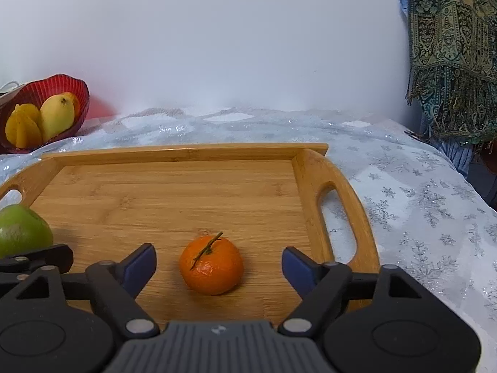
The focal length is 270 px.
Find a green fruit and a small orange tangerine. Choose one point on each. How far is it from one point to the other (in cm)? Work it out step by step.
Green fruit: at (18, 230), depth ≈ 15.5 cm
Small orange tangerine: at (211, 265), depth ≈ 15.4 cm
Offset in the image plane ≈ 14.4 cm
Depth offset = 15.5 − 15.4 = 0.1 cm
Straight-line distance = √(offset in the image plane² + depth offset²) = √(14.4² + 0.1²) = 14.4 cm
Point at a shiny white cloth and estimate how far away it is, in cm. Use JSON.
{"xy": [421, 206], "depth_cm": 22.8}
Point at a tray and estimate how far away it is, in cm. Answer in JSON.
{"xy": [179, 184], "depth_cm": 27.2}
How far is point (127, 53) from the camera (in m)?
0.52
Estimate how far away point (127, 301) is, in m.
0.07
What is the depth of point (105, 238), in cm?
21.5
